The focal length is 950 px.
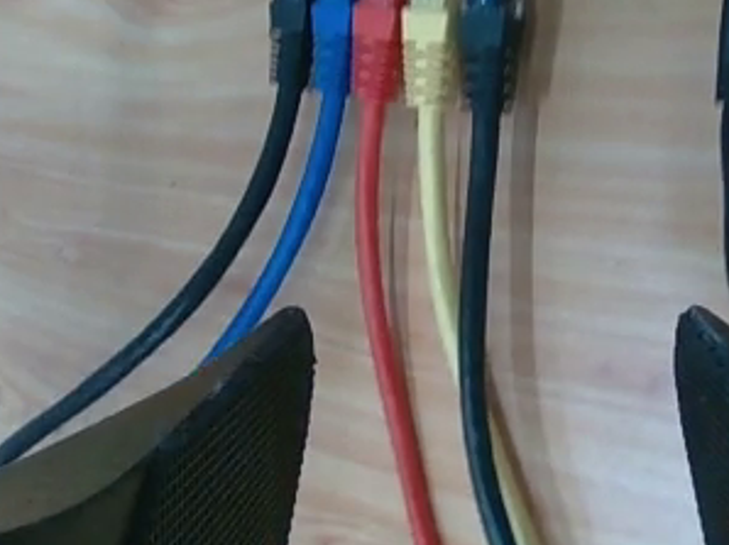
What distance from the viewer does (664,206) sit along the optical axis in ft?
0.644

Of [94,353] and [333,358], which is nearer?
[333,358]

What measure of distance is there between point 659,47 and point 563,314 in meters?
0.064

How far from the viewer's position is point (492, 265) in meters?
0.227

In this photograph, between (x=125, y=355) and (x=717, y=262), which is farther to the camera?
(x=125, y=355)

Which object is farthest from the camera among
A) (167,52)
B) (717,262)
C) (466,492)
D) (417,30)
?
(167,52)

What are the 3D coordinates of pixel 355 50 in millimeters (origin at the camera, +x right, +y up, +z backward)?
(-2, 53, -227)

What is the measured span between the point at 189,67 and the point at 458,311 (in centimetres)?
12.4

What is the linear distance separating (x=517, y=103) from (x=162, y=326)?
12.3 centimetres

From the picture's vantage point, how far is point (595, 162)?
206mm

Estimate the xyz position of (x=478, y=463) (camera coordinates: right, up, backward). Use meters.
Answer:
(0.027, -0.044, -0.223)

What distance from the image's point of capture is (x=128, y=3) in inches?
12.14

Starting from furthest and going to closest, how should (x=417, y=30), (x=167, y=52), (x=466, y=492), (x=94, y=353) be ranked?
(x=94, y=353), (x=167, y=52), (x=466, y=492), (x=417, y=30)

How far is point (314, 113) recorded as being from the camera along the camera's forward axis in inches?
10.19

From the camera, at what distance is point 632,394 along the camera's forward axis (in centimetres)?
20.6

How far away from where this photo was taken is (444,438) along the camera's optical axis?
9.52 inches

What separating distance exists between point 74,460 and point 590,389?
0.142 m

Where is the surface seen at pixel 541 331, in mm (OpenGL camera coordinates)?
(42, -14, -220)

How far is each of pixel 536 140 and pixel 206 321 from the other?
0.127 metres

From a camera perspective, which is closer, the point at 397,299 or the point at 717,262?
the point at 717,262

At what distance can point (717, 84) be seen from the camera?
0.171 m

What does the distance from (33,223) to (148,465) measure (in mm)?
281

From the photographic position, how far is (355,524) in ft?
0.870
